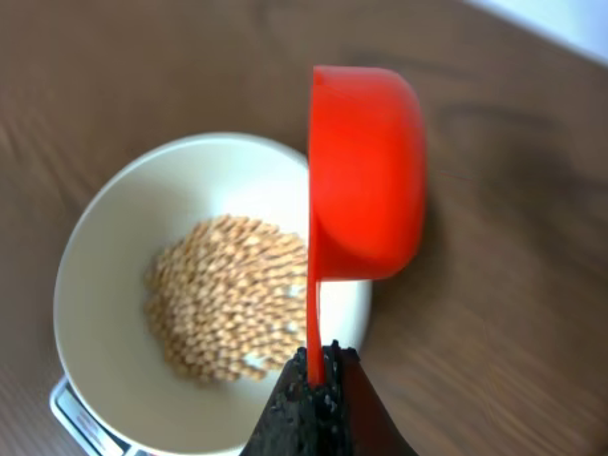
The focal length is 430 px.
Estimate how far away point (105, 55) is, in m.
0.41
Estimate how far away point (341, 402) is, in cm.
7.3
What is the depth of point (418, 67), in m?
0.35
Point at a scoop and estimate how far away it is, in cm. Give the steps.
Position in the image: (368, 133)
Endpoints: (310, 225), (422, 226)
Apparent size = √((422 - 310)² + (226 - 225)²) = 112 px
Actual size ≈ 2.7 cm
Depth = focal length · actual size / apparent size = 430 · 2.7 / 112 = 10.4 cm
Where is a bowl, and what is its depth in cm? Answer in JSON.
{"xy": [211, 174], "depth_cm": 26.2}
